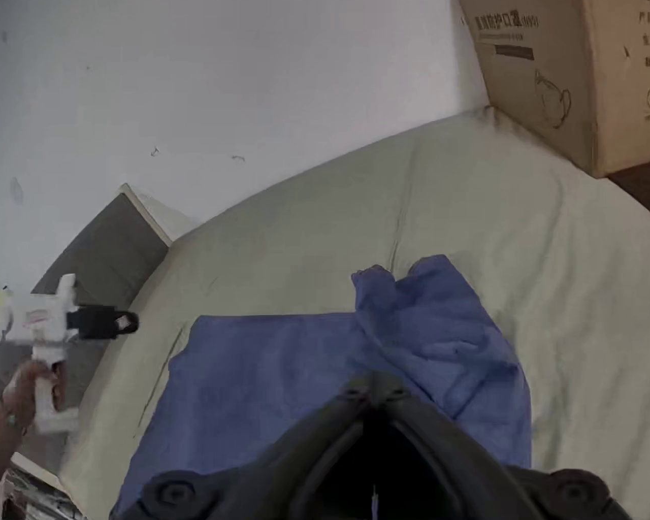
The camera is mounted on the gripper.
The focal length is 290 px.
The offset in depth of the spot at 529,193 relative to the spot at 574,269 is 13.2 centimetres.
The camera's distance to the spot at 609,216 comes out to 27.5 centimetres.
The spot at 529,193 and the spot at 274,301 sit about 49.2 centimetres from each other.
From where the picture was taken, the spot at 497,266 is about 33.4 centimetres away.
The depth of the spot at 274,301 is 52.1 centimetres.
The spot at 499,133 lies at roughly 59.6 centimetres from the camera.
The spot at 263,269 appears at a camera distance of 62.9 centimetres.
